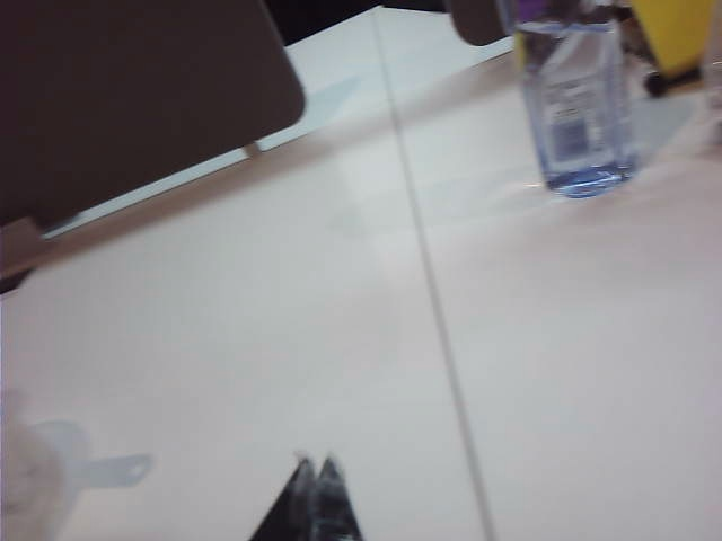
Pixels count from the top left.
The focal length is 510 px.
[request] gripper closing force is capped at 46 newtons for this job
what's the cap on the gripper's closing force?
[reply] 46 newtons
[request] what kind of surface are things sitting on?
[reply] a smooth white tabletop
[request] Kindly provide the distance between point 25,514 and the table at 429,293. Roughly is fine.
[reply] 29 cm
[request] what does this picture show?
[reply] it's a tilted, slightly blurry view over a white table with a clear bluish container on it and a dark rounded panel along its far side.
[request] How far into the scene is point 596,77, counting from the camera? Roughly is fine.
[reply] 31 cm
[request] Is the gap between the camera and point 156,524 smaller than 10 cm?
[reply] no
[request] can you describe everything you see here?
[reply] a pale, smooth surface with a thin dark seam running across it fills most of the view, and the picture is tilted and a bit blurry. a clear bluish container with a label stands near the top right, with something yellow behind it, and a big dark panel with a rounded corner is at the top left. the dark tip of what looks like the gripper pokes in at the bottom.
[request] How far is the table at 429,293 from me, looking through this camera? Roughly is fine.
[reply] 34 cm
